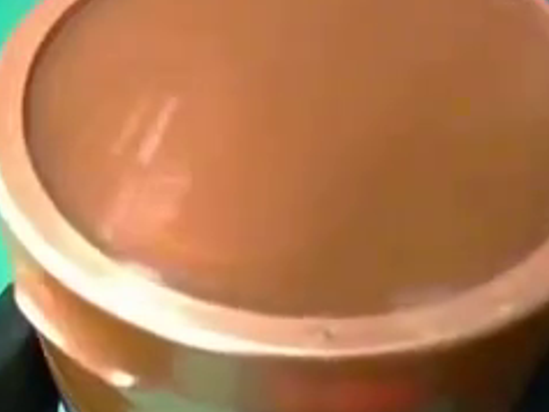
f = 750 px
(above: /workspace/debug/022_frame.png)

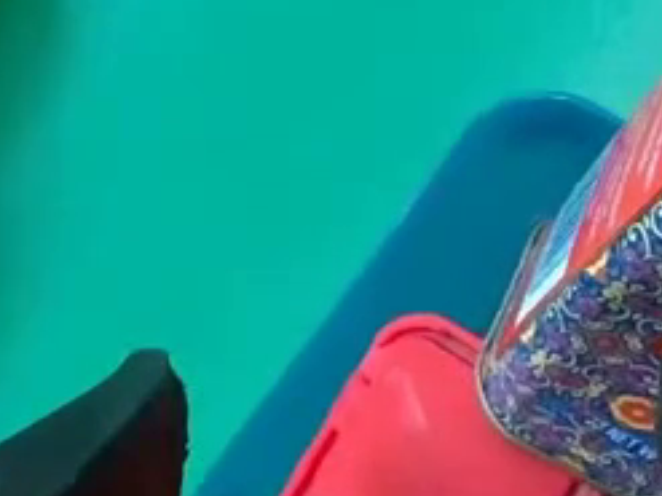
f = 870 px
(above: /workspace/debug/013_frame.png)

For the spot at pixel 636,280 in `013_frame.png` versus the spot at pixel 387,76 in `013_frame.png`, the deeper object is the spot at pixel 387,76 in `013_frame.png`.
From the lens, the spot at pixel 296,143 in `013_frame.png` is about 0.271 m away.
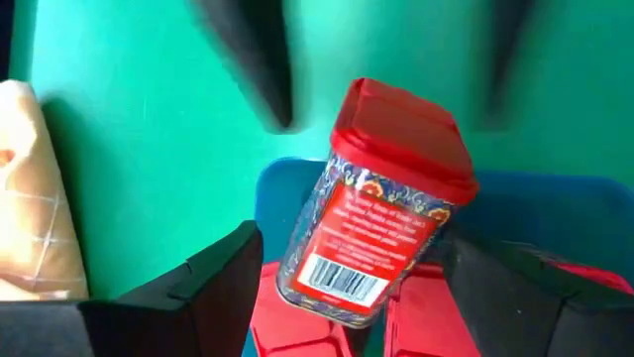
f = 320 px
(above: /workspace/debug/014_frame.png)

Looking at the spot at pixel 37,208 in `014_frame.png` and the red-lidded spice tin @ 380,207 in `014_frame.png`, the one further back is the spot at pixel 37,208 in `014_frame.png`.
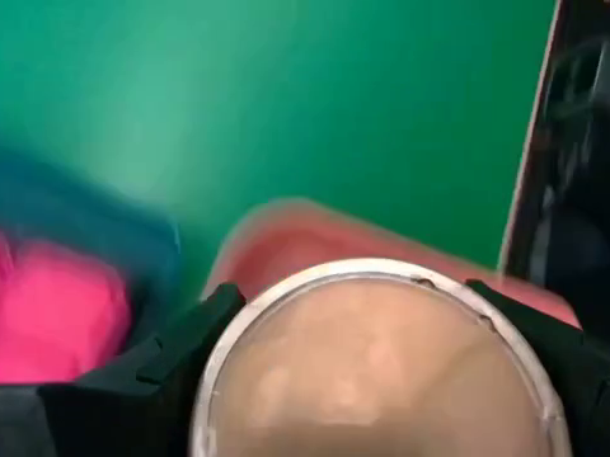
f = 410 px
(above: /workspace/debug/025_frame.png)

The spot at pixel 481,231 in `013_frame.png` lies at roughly 0.191 m from the camera.
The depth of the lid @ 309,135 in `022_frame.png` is 0.071 m.
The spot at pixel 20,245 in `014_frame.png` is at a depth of 0.241 m.
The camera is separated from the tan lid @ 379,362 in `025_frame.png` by 0.070 m.
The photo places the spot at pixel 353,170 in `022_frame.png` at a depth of 0.069 m.
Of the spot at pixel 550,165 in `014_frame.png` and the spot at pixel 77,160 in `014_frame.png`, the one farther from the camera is the spot at pixel 77,160 in `014_frame.png`.
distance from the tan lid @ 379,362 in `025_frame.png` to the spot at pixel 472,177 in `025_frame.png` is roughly 0.267 m
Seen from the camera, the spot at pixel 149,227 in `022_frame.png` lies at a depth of 0.064 m.
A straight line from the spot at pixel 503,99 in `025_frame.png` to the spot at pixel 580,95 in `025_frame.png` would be 0.050 m long.
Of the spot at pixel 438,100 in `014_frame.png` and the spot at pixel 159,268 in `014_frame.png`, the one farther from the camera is the spot at pixel 159,268 in `014_frame.png`.
